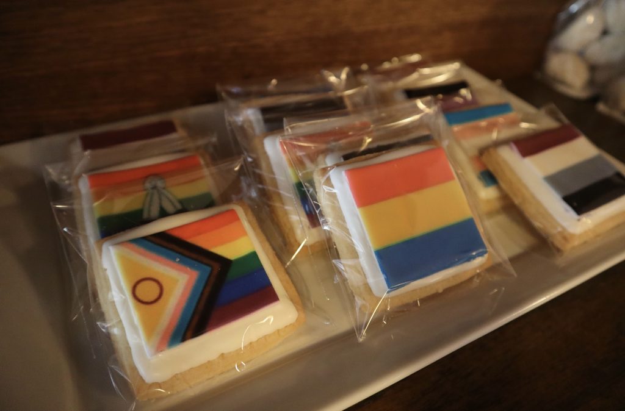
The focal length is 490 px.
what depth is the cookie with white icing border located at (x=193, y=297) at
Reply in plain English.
Around 185 mm.

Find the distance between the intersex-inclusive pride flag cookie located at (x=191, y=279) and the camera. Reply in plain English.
Maybe 187 mm.

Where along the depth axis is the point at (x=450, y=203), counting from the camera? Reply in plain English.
Somewhere near 216 mm.

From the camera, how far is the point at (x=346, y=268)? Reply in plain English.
I'd say 208 mm.

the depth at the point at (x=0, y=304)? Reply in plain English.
That's 189 mm.

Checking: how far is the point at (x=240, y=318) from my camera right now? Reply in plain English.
Somewhere near 185 mm.

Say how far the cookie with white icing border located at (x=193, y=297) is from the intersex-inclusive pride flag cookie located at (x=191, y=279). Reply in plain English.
roughly 7 mm

